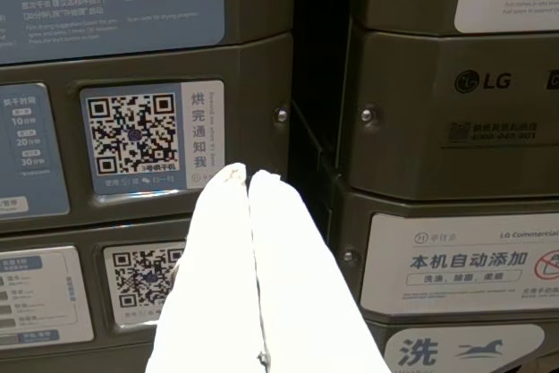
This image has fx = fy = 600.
The range from the camera to the QR code sticker located at (135, 135) is 426 mm.
The real width of the QR code sticker located at (135, 135) is roughly 62 mm.
Straight-line distance, the QR label located at (139, 265) to the QR code sticker located at (135, 135): 118 mm.
